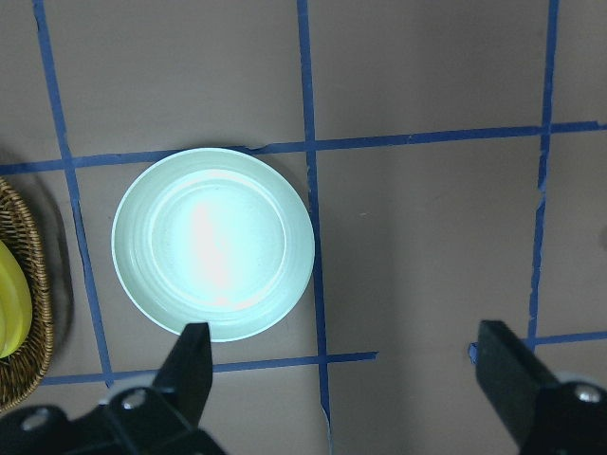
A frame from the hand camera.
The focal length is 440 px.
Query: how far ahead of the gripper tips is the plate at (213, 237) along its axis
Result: ~289mm
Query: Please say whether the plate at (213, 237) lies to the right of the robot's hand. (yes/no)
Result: No
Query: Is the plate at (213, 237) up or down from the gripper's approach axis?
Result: Down
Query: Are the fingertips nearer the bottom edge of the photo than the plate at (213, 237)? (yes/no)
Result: Yes
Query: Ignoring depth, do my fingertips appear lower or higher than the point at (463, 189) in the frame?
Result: Lower
